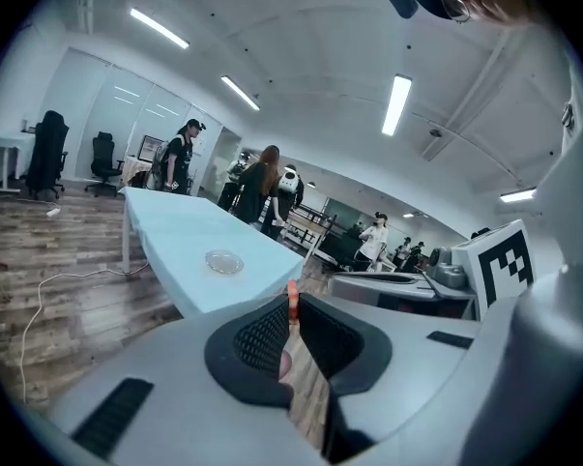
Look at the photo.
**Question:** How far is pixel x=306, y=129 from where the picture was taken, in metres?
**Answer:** about 3.37 meters

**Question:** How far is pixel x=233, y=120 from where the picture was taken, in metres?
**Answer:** about 3.46 meters

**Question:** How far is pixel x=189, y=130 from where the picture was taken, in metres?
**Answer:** about 1.43 meters

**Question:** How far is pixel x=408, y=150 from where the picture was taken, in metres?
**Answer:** about 2.47 meters

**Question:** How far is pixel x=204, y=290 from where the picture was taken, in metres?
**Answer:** about 0.39 meters

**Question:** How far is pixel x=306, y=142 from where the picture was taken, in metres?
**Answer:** about 3.44 meters

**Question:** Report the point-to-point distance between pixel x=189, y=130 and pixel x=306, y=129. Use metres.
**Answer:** about 2.99 meters

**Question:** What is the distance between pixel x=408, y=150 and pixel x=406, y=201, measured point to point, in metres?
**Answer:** about 1.19 meters

